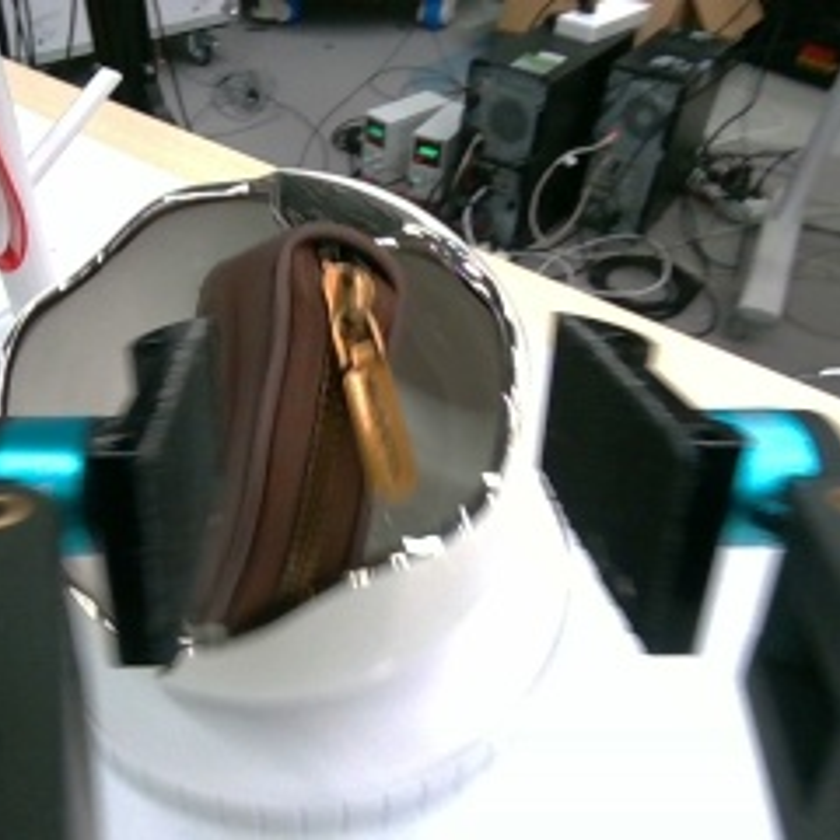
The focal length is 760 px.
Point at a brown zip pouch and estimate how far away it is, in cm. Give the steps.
Pixel: (299, 299)
Edge pixels: (300, 603), (313, 225)
Span in the image = sqrt((313 - 300)^2 + (603 - 225)^2) = 378 px
Real span ≈ 7.2 cm
Depth = focal length * real span / span in the image = 760 * 7.2 / 378 = 14.5 cm
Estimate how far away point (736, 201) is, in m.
1.629
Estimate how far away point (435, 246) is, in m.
0.167
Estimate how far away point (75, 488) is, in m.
0.082
